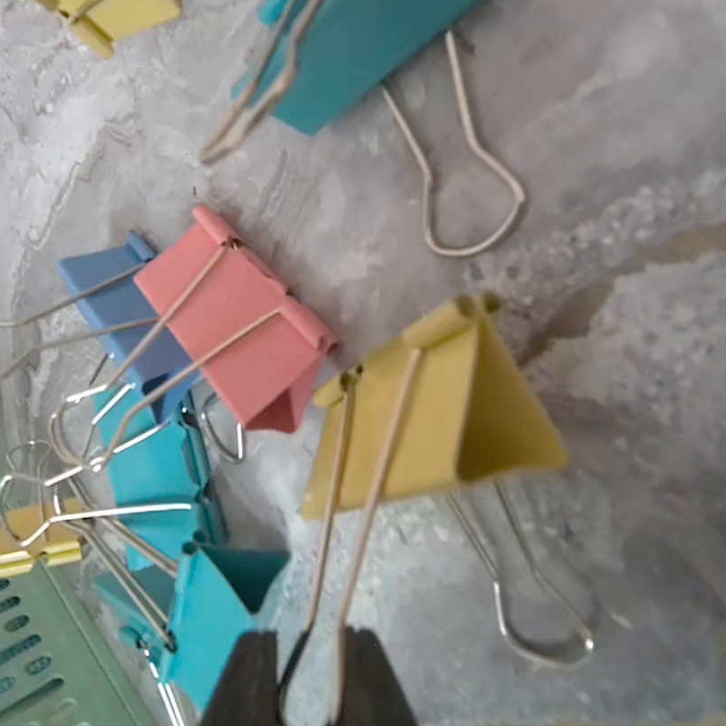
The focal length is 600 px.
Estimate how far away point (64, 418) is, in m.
0.26
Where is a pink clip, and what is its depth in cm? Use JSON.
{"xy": [260, 372], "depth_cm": 13.0}
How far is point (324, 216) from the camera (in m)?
0.13
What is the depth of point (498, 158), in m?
0.10
